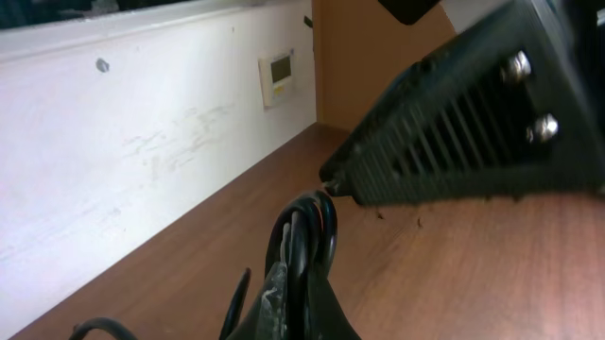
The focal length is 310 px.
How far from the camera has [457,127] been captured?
98 millimetres

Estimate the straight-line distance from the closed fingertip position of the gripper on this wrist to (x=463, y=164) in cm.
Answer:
6.4

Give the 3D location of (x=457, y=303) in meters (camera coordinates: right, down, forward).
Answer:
(0.233, 0.202, 0.461)

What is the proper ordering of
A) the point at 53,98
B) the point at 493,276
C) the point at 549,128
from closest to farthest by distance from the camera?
the point at 549,128 < the point at 53,98 < the point at 493,276

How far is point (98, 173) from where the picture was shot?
0.499 metres

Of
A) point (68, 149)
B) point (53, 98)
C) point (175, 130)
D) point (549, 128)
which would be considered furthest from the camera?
point (175, 130)

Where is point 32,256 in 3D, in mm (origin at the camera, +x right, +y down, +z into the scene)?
(-405, 129, 454)

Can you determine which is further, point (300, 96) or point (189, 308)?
point (300, 96)

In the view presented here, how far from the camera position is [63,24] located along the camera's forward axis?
43.8 centimetres

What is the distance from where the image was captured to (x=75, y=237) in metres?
0.496

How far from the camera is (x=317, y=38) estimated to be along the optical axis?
34.71 inches

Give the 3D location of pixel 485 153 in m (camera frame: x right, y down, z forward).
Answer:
(0.059, -0.006, 0.098)

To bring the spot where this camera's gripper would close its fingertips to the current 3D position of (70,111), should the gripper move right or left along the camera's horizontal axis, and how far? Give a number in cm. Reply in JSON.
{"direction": "left", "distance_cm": 33.9}

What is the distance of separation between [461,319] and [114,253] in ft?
1.942

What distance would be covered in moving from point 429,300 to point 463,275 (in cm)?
8.2

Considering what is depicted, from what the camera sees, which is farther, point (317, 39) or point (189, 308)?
point (317, 39)

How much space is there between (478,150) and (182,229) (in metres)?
0.628

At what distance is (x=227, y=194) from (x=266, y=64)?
0.324 meters

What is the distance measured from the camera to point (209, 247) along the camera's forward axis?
1.924 feet

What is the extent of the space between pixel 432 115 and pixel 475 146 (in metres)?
0.017

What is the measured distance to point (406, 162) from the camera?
0.102 metres

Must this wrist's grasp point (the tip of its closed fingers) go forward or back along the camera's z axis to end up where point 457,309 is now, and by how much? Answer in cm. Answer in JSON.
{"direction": "forward", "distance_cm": 35.8}

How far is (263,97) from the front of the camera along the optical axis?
773 mm

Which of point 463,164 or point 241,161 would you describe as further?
point 241,161

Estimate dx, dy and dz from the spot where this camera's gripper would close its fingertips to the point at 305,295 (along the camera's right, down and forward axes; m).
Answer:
(0.002, -0.004, -0.023)

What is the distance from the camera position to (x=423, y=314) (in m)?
0.450

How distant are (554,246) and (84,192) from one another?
80.4 centimetres
